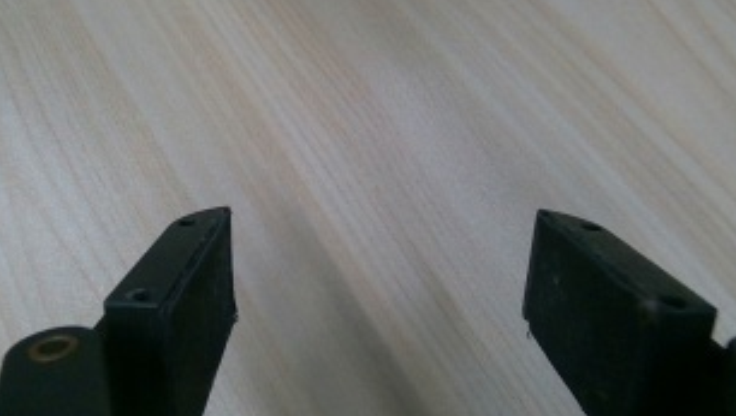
In this photo, of the spot at (727, 150) and the spot at (265, 400), the more distant one is the spot at (727, 150).
In the depth comparison of the spot at (203, 244) and the spot at (525, 49), the closer one is the spot at (203, 244).
The distance between the lens and the spot at (508, 123) is 15 centimetres.
The camera sees the spot at (191, 395) at a depth of 7 centimetres.
